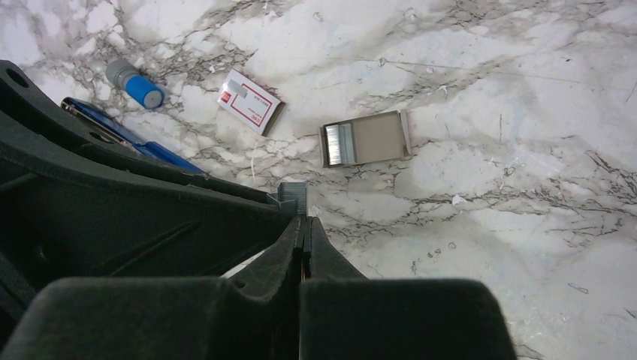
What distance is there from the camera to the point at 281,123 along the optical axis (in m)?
0.320

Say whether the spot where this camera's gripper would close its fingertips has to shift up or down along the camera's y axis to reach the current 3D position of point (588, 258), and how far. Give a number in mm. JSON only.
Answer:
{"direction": "down", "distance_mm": 35}

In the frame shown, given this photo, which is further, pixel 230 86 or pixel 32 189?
pixel 230 86

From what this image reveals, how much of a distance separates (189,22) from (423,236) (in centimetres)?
33.7

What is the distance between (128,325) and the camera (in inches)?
1.23

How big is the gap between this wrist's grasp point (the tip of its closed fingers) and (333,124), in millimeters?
160

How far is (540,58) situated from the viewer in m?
0.240

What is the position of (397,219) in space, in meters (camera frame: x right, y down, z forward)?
(0.066, 0.032, 0.278)

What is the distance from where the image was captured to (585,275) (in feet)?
0.751

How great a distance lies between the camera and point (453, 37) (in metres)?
0.263

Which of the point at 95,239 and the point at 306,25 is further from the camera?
the point at 306,25

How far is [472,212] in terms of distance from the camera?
25.6cm

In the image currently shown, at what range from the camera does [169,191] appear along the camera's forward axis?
11.3 cm

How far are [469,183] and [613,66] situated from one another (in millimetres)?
123

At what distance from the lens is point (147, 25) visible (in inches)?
15.27

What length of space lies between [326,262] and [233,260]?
0.058 metres

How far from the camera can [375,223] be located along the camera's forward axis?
28.5 cm

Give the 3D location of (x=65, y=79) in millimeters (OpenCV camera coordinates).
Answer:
(-351, -142, 444)

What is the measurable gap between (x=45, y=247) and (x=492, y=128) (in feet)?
0.899

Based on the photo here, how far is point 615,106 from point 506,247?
0.402 feet

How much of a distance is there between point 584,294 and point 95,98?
1.812 ft

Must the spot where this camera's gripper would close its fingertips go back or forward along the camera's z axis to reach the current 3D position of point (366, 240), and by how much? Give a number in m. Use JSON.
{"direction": "forward", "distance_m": 0.139}

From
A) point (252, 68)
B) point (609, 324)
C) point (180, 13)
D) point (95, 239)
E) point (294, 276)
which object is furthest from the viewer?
point (180, 13)

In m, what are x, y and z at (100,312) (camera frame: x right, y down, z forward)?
(-0.022, 0.013, 0.032)

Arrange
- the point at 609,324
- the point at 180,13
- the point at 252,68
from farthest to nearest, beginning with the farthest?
the point at 180,13, the point at 252,68, the point at 609,324

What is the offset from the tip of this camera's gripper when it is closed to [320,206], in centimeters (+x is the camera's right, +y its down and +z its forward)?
(0.5, 0.4, 15.5)

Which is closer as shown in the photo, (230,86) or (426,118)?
(426,118)
